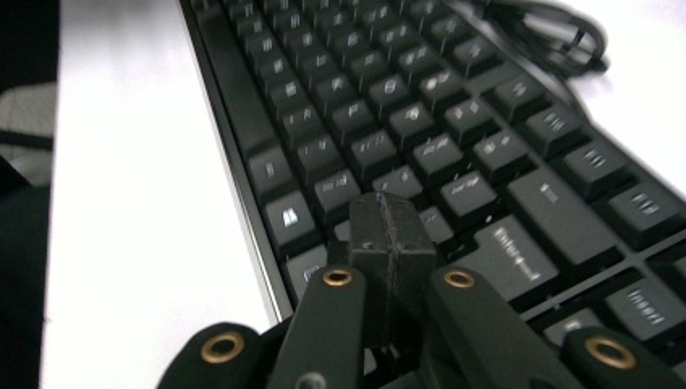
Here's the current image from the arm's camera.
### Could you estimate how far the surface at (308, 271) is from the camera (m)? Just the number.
0.114

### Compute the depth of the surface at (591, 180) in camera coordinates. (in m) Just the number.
0.110

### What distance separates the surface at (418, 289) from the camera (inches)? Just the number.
2.8

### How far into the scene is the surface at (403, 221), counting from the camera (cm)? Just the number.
7.8

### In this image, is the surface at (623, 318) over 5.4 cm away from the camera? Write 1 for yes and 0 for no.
1

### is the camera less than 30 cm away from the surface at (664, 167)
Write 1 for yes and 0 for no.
1

